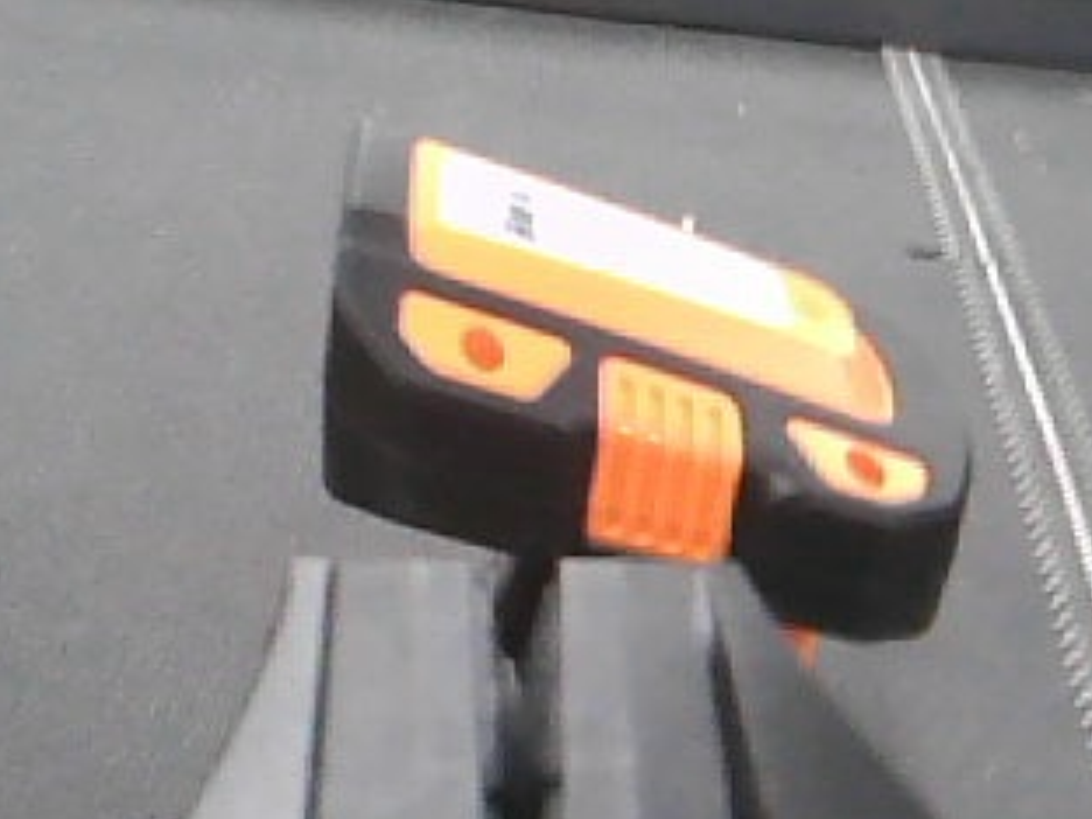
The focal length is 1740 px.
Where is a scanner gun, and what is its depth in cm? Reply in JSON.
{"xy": [638, 400], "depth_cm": 23.7}
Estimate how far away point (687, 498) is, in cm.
23.8
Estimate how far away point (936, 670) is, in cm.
44.6
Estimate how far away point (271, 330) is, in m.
0.564
